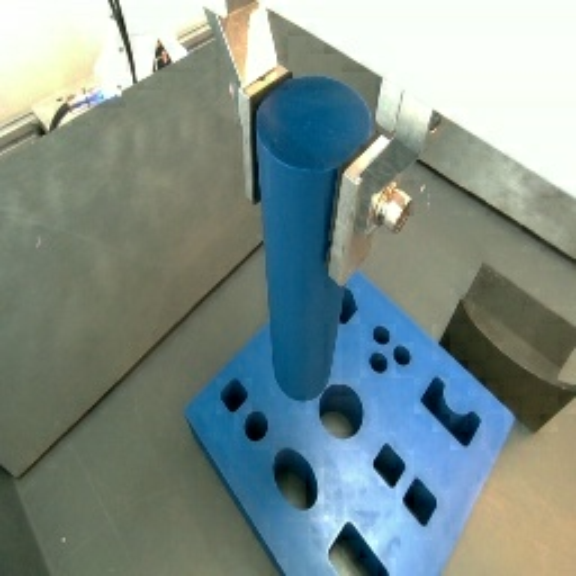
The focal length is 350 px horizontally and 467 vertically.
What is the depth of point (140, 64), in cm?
64.1
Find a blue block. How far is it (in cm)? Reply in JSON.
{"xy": [397, 496], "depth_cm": 30.1}
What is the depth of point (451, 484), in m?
0.305
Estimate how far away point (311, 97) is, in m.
0.129
